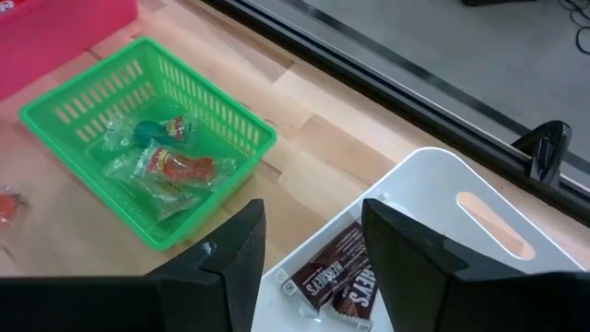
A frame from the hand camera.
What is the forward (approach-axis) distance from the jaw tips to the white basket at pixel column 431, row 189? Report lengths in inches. Roughly 4.2 in.
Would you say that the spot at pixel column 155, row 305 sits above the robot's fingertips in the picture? No.
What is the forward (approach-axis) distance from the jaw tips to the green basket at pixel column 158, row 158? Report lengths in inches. Roughly 5.2 in.
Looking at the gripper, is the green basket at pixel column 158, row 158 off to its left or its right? I'd say left.
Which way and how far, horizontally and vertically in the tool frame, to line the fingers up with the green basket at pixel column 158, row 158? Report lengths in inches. In the end effector's frame, pointing the fingers straight at the green basket at pixel column 158, row 158 calls for a shift of 4.7 in left and 0.9 in down.
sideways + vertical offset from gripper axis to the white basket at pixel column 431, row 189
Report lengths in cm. Move the gripper 9.2 cm right and 4.0 cm down.
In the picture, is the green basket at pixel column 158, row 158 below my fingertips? No.
